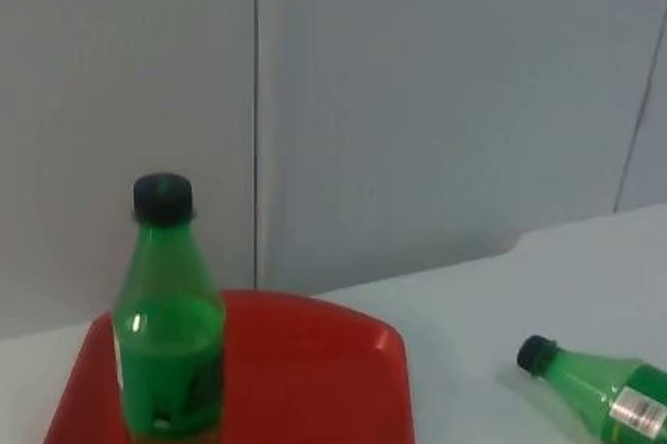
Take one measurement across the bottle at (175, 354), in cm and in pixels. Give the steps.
Real size ≈ 5.7 cm
Edges: (116, 355), (222, 354)
Size in pixels = √((222 − 116)² + (355 − 354)²) = 106 px
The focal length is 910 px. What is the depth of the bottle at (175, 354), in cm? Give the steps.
Depth = focal length × real size ÷ size in pixels = 910 × 5.7 ÷ 106 = 48.9 cm
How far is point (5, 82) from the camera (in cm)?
62.9
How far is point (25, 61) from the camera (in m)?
0.626
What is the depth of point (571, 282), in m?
0.837
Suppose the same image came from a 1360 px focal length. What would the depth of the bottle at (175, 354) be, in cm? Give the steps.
Depth = focal length × real size ÷ size in pixels = 1360 × 5.7 ÷ 106 = 73.1 cm
